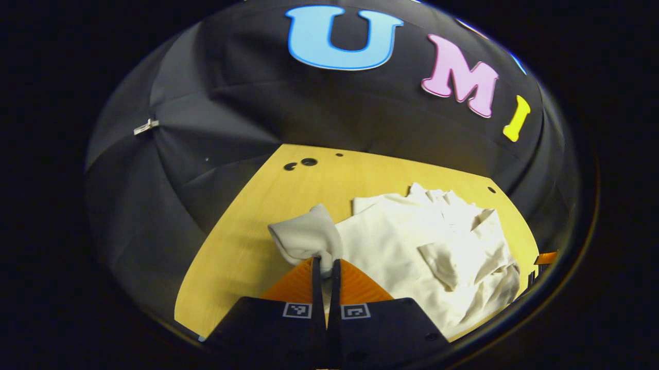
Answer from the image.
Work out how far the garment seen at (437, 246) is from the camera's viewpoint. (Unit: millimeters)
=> Maybe 242mm.
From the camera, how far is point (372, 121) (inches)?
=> Looks like 18.9in.
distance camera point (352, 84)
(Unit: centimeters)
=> Point (352, 84) sits about 37.9cm away.
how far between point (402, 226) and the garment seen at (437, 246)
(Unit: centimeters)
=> I get 9.1cm.
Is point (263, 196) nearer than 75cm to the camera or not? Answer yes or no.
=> yes
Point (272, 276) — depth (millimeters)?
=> Roughly 216mm.
